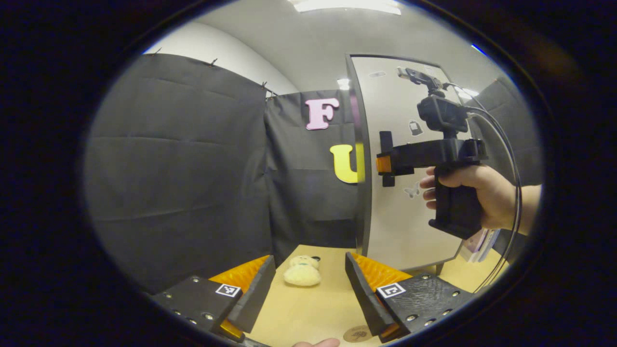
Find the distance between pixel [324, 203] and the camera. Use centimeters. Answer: 127.3 centimeters
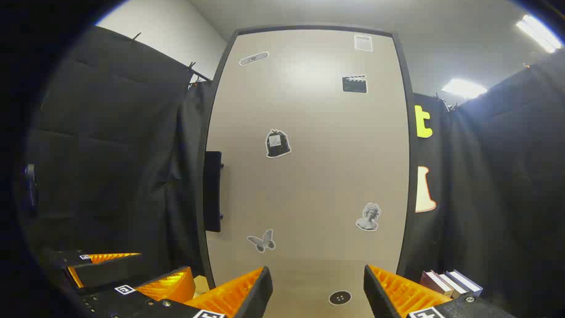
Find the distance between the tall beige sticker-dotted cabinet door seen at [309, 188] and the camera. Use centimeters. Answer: 31.4 centimeters
